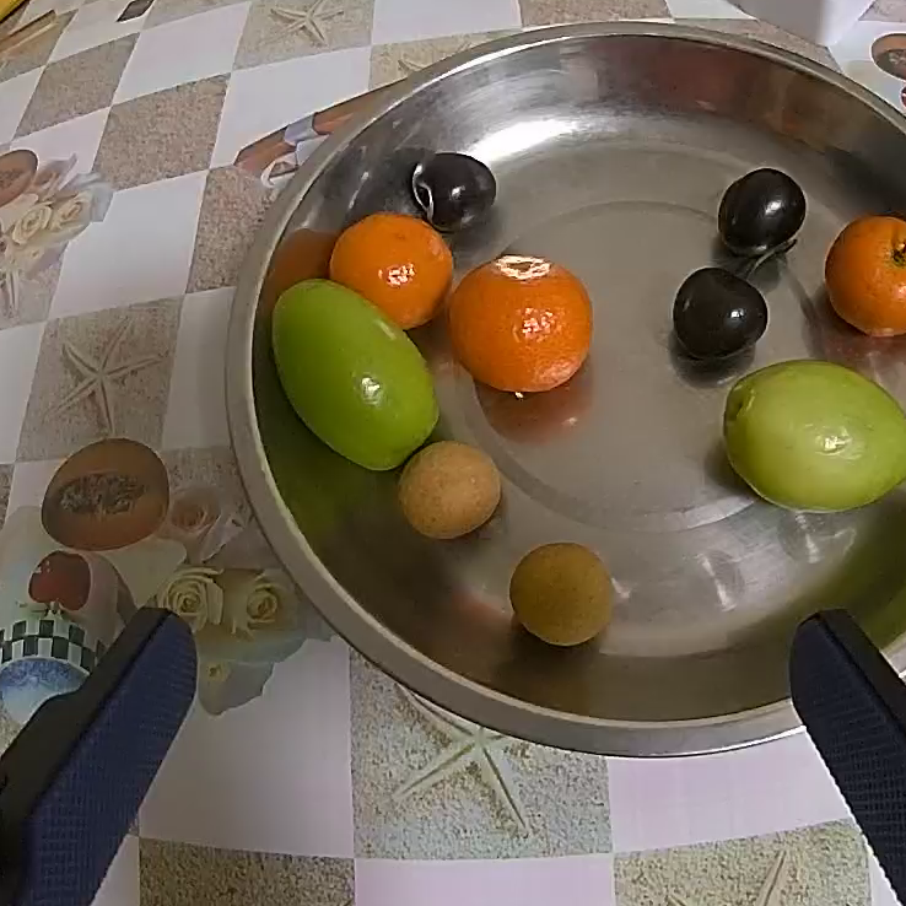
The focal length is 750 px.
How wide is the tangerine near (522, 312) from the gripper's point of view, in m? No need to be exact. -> 0.04 m
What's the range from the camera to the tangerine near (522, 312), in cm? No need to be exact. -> 20 cm, roughly.
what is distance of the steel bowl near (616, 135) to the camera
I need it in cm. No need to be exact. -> It's 26 cm away.
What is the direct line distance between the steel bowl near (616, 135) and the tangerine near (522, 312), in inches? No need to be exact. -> It comes to 4 in.
